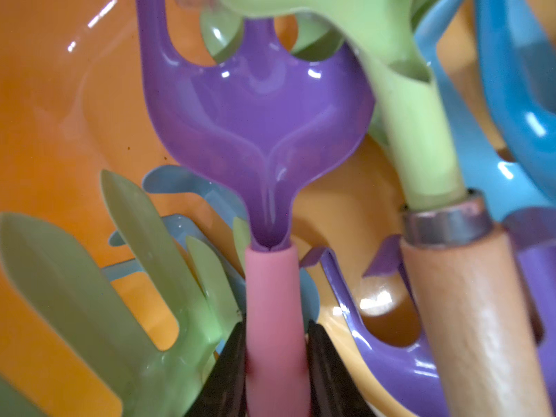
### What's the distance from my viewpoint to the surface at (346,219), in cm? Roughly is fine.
around 10 centimeters

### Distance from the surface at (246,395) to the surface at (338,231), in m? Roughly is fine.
around 0.07 meters

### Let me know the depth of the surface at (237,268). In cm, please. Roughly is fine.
around 12 centimeters

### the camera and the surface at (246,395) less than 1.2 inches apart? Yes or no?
no

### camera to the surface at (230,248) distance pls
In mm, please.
around 115 millimeters

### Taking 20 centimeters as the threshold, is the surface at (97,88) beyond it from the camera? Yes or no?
no

